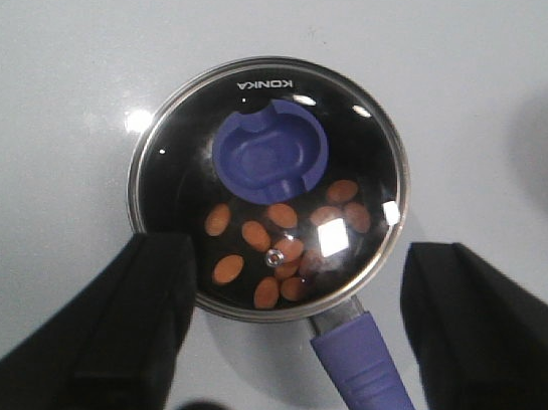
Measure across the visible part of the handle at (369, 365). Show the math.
Actual size ≈ 3.5 cm
Opposite edges: (333, 383), (390, 356)
Apparent size = √((390 − 333)² + (383 − 356)²) = 63 px
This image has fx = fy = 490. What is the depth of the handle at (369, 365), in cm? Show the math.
Distance from the camera = focal length × actual size ÷ apparent size = 490 × 3.5 ÷ 63 = 27.2 cm
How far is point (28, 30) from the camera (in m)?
0.44
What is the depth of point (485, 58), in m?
0.45
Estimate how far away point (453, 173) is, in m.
0.41
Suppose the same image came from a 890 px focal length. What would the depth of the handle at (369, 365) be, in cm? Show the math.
Distance from the camera = focal length × actual size ÷ apparent size = 890 × 3.5 ÷ 63 = 49.4 cm
